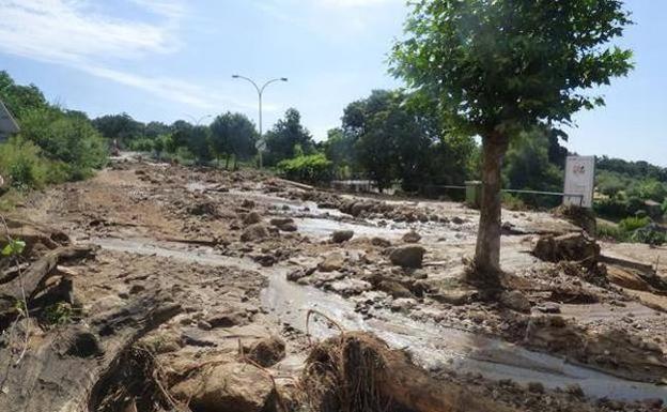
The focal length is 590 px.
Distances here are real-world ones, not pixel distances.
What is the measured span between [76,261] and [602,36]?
840 cm

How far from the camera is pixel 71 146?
35.0 metres

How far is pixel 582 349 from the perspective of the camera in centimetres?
717

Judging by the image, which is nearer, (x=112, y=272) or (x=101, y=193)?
(x=112, y=272)

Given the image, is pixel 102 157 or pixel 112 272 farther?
pixel 102 157

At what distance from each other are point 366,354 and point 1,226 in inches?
262

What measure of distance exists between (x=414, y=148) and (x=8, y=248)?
30.1 m

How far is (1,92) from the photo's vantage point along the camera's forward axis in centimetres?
5556

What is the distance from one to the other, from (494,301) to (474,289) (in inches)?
17.8

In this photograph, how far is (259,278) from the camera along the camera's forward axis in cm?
1043

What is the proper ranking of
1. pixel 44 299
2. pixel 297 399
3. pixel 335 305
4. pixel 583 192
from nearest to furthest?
pixel 297 399, pixel 44 299, pixel 335 305, pixel 583 192

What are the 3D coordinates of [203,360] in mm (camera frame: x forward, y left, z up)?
(5305, 1163, -1378)

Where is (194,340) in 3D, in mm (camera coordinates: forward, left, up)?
(6707, 1579, -1525)

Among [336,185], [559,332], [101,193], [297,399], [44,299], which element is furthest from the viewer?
[336,185]

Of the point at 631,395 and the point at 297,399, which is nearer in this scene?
the point at 297,399

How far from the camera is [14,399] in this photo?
350 centimetres

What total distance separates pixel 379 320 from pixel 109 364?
4710 millimetres

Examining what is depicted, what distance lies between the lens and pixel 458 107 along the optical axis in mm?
9453

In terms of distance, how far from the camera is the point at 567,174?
1828cm

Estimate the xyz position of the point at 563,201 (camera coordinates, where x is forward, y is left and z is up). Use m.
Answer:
(19.86, -7.72, 0.14)

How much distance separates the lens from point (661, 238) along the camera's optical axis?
20.7 m

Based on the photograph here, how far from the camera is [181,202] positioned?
21.0 meters

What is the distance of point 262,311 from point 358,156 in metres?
27.4
